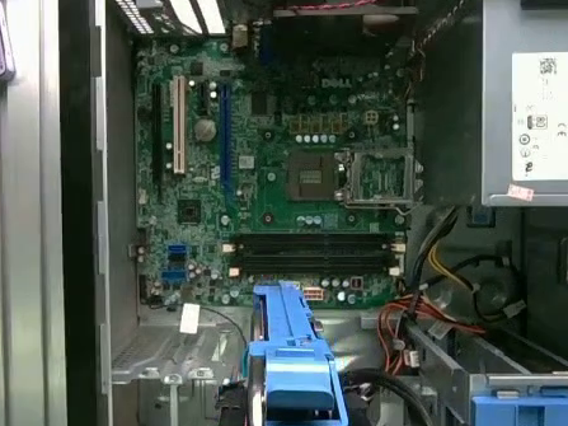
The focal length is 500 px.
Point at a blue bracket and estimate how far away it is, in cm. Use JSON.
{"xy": [308, 422], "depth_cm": 12.6}
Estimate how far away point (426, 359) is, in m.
0.399
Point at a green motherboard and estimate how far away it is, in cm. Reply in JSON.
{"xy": [276, 165], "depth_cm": 45.3}
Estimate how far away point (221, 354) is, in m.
0.381
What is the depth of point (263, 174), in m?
0.453
